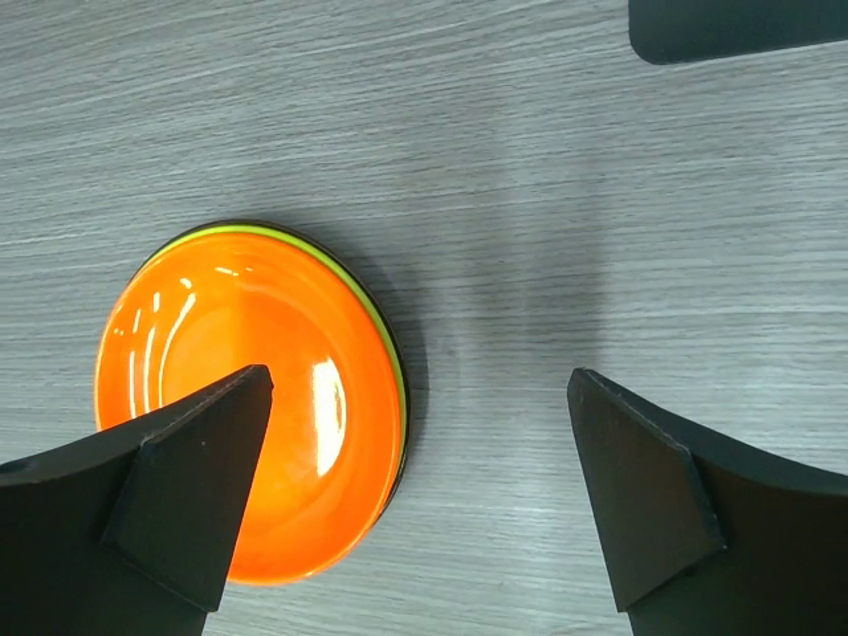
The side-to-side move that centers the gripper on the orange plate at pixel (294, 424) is 55mm left.
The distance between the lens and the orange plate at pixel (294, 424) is 229mm.
